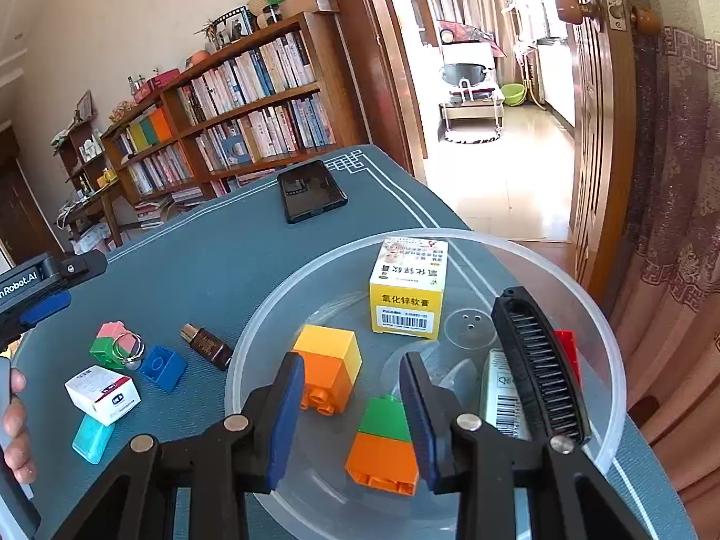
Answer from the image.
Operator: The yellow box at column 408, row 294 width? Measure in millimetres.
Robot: 44 mm
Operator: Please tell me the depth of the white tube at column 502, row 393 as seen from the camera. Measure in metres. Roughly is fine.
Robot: 0.14 m
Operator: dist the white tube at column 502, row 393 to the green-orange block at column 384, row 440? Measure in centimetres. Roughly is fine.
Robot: 6 cm
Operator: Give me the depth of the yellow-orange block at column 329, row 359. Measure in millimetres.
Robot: 171 mm
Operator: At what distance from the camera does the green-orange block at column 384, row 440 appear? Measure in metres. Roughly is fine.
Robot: 0.13 m
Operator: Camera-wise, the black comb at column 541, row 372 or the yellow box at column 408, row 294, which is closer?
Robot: the black comb
